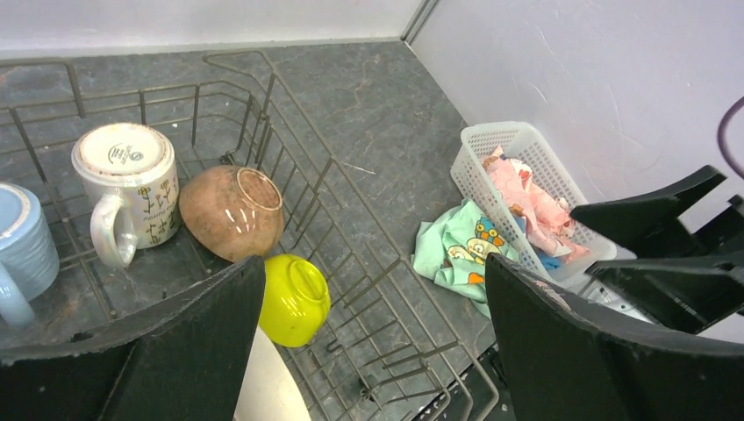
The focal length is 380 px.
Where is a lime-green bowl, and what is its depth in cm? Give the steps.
Pixel: (296, 309)
Endpoints: (291, 347), (300, 258)
Span in pixels = sqrt((300 - 291)^2 + (347 - 258)^2) = 89 px
Physical span: about 10.0 cm
Distance from the camera = focal length * physical span / span in pixels = 380 * 10.0 / 89 = 42.7 cm
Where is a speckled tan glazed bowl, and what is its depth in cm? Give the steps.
Pixel: (231, 196)
Endpoints: (198, 174), (271, 247)
Span in pixels = sqrt((271 - 198)^2 + (247 - 174)^2) = 103 px
Physical span: about 11.6 cm
Distance from the camera = focal length * physical span / span in pixels = 380 * 11.6 / 103 = 42.8 cm
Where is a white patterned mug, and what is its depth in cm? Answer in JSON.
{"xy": [122, 153], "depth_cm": 37.1}
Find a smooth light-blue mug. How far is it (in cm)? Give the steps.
Pixel: (29, 258)
Endpoints: (29, 192), (29, 323)
Span in pixels = 323 - 192 = 131 px
Physical span: about 11.9 cm
Distance from the camera = focal length * physical span / span in pixels = 380 * 11.9 / 131 = 34.5 cm
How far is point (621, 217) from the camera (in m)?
0.354
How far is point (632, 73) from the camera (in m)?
0.700
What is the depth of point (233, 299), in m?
0.114
